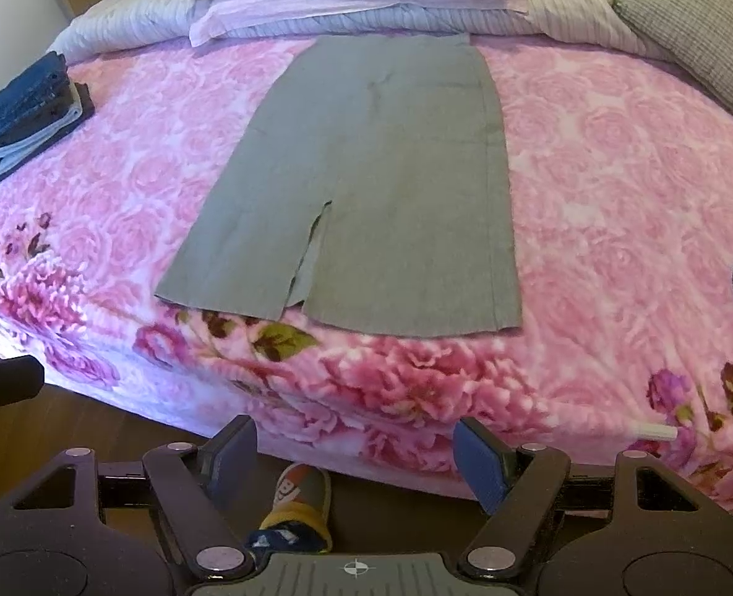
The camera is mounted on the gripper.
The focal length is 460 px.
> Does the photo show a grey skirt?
yes
